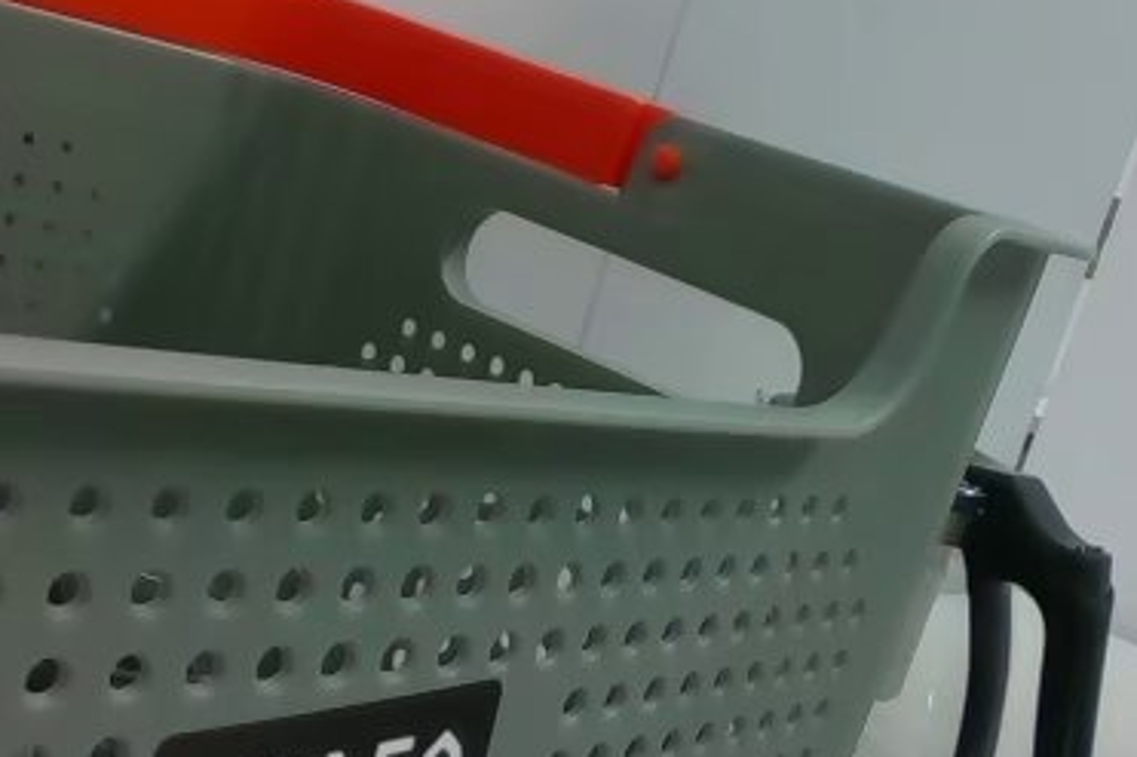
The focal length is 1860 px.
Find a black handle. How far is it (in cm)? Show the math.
Pixel: (1015, 540)
Opposite edges: (973, 660), (1102, 667)
Apparent size = √((1102 - 973)² + (667 - 660)²) = 129 px
Real size ≈ 3.9 cm
Distance = focal length · real size / apparent size = 1860 · 3.9 / 129 = 56.2 cm
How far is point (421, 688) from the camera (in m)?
0.25
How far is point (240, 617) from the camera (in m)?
0.22
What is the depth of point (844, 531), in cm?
32.6
